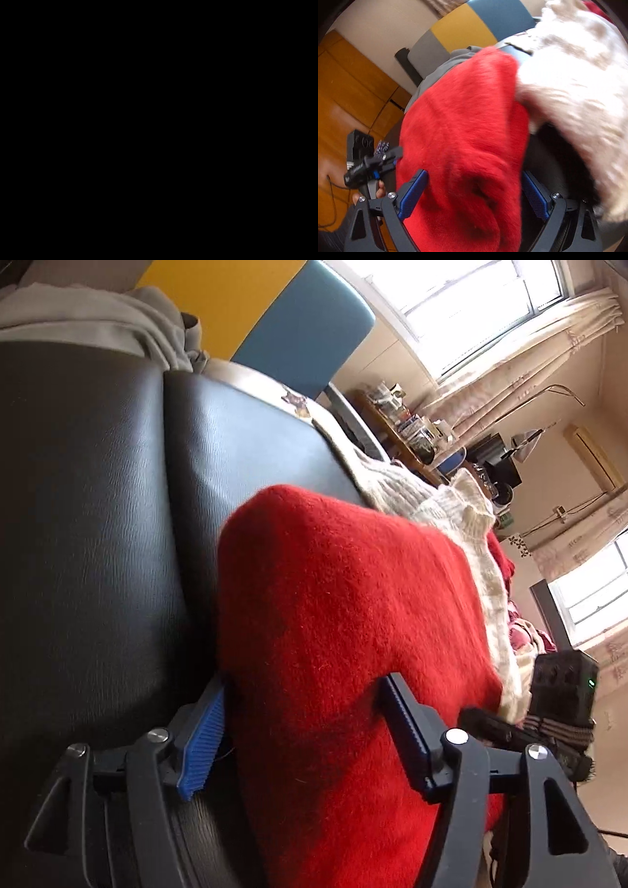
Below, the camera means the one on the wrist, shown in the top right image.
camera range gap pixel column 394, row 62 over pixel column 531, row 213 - 92.7 centimetres
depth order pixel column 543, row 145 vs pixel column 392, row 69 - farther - pixel column 392, row 69
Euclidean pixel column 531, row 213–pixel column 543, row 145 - 9.3 centimetres
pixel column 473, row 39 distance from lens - 69.1 centimetres
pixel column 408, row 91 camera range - 141.3 centimetres
